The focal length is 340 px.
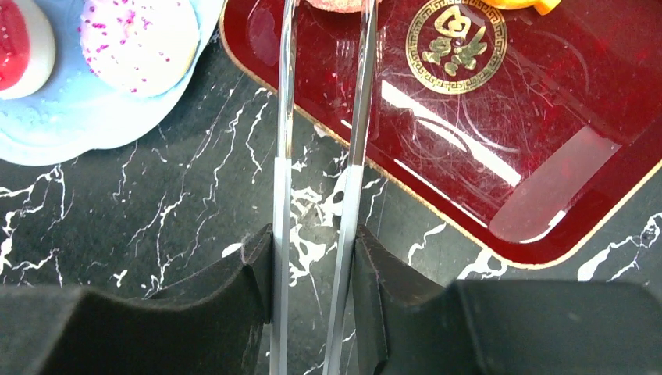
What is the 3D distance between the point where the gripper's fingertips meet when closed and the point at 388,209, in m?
0.080

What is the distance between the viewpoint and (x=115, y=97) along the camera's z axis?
0.221 meters

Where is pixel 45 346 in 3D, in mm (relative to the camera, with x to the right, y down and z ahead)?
(-26, 14, 31)

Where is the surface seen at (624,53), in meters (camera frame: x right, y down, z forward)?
(0.157, -0.074, 0.180)

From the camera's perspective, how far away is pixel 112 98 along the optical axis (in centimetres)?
22.2

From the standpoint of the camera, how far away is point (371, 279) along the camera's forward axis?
85 millimetres

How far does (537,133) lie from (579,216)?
55 millimetres

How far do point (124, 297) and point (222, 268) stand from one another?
220 mm

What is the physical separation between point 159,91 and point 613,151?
0.262 m

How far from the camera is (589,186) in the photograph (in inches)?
7.62

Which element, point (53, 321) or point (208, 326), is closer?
point (53, 321)

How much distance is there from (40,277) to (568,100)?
39.3 centimetres

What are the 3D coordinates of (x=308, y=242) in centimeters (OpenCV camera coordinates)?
(-1.5, 3.5, 22.8)

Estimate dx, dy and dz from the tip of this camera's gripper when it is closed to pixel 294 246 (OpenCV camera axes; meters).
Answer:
(-0.017, 0.020, 0.081)

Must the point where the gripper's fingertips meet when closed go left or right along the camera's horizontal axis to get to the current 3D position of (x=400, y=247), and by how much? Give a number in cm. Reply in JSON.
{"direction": "right", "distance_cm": 5.3}

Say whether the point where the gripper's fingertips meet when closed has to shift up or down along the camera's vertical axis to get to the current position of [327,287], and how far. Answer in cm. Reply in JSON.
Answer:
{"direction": "down", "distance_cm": 4.8}

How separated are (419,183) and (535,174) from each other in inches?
2.63

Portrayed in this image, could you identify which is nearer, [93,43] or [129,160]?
[93,43]

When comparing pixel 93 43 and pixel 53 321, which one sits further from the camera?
pixel 93 43

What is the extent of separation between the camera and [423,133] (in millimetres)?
202

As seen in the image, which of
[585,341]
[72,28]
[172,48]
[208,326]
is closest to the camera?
[585,341]

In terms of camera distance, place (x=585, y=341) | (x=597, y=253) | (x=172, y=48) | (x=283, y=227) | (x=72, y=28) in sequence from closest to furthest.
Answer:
(x=585, y=341), (x=283, y=227), (x=172, y=48), (x=597, y=253), (x=72, y=28)

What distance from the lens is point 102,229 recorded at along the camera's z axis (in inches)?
9.91

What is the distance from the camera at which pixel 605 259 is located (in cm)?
20.1

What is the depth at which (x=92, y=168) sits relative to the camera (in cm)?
24.4

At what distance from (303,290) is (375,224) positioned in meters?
0.069

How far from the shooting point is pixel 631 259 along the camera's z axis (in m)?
0.199
